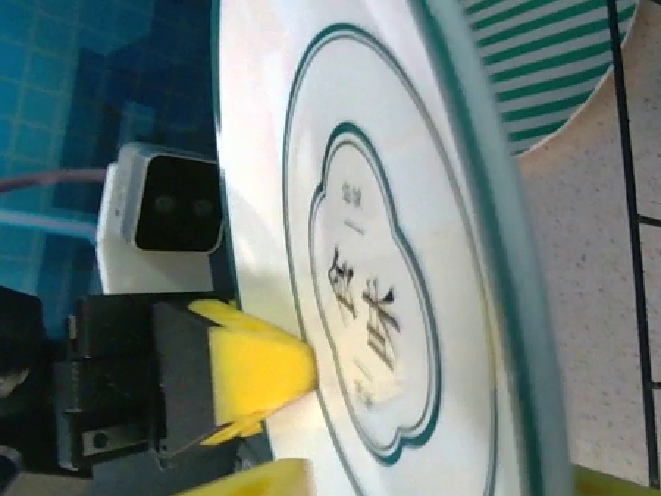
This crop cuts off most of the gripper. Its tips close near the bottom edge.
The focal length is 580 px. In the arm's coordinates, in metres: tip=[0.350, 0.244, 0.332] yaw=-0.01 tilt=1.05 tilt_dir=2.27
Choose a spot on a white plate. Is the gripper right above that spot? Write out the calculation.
White plate: at (378, 283)
Going straight down, the gripper lands at: (475, 482)
Offset right in the image ≈ -0.028 m
Offset up in the image ≈ 0.042 m
Image right, in the arm's axes = (cos(yaw), sin(yaw)) = (cos(-0.01), sin(-0.01)) = (1.000, -0.010)
Image up, in the arm's axes = (-sin(yaw), cos(yaw)) = (0.010, 1.000)
Move = offset right × image right + offset up × image up = -0.028 × (1.000, -0.010) + 0.042 × (0.010, 1.000) = (-0.028, 0.042) m
Target = tip + move = (0.350, 0.244) + (-0.028, 0.042) = (0.322, 0.286) m
Length of the move = √((-0.028)² + 0.042²) = 0.050 m
Lined up (within 0.02 m)? 0.050 ≥ 0.02, so no
